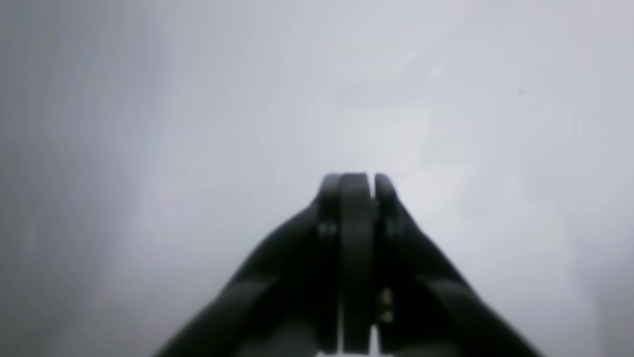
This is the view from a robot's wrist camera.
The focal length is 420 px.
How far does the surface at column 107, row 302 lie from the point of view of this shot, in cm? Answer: 19.3
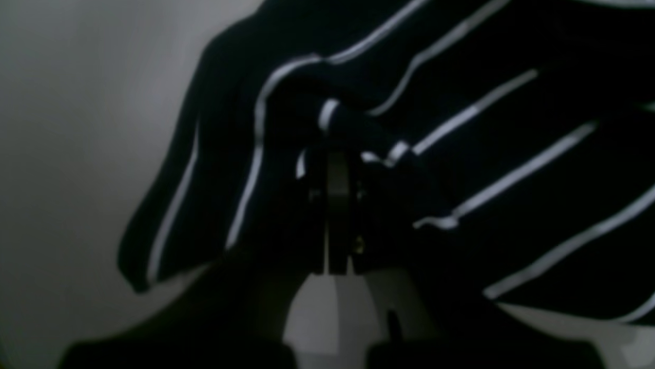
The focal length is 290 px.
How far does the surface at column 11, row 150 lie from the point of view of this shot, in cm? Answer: 17.2
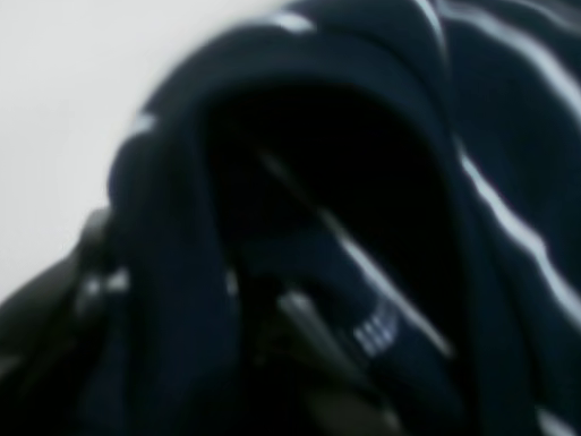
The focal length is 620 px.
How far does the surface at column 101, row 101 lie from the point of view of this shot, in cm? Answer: 19.4
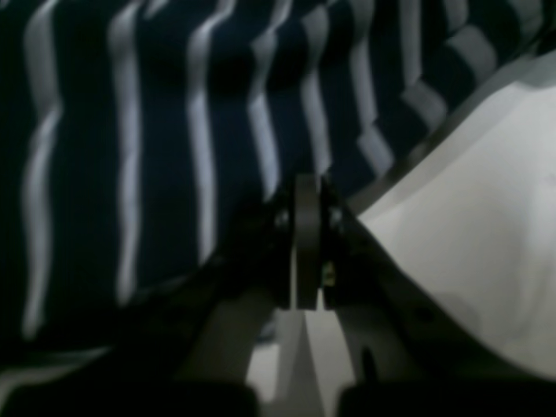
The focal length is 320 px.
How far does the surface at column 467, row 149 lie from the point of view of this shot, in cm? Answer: 19.4
